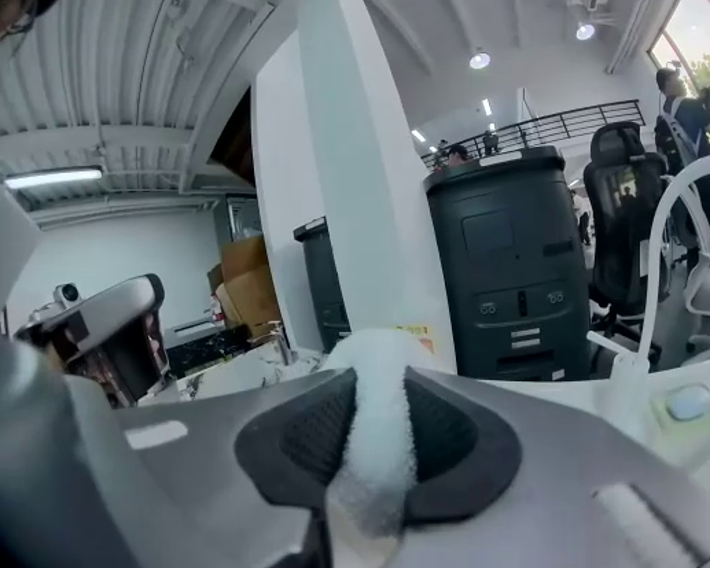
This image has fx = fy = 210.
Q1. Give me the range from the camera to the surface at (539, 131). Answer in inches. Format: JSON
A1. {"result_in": 126.7}

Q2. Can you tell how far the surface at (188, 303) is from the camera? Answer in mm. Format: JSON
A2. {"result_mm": 3027}

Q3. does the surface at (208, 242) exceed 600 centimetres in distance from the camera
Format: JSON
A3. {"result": false}

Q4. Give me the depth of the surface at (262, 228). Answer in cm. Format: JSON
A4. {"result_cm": 130.9}

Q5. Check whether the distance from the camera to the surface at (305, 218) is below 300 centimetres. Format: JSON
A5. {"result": true}

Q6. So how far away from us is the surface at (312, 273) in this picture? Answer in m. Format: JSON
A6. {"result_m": 1.183}

